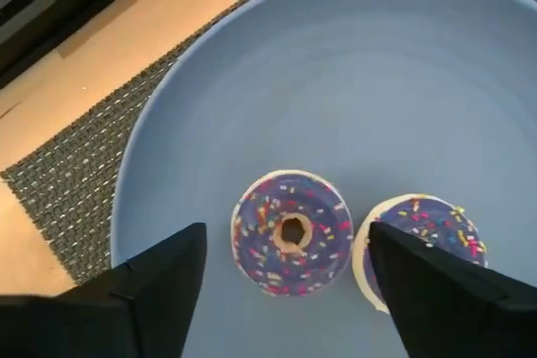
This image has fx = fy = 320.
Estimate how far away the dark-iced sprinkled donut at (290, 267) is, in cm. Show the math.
Actual size ≈ 4.5 cm
Edges: (231, 233), (352, 233)
Size in pixels = 352 - 231 = 121 px
Depth = focal length × actual size / size in pixels = 320 × 4.5 / 121 = 11.9 cm
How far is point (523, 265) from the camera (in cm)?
12.4
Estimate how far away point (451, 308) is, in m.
0.067
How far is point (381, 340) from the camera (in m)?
0.129
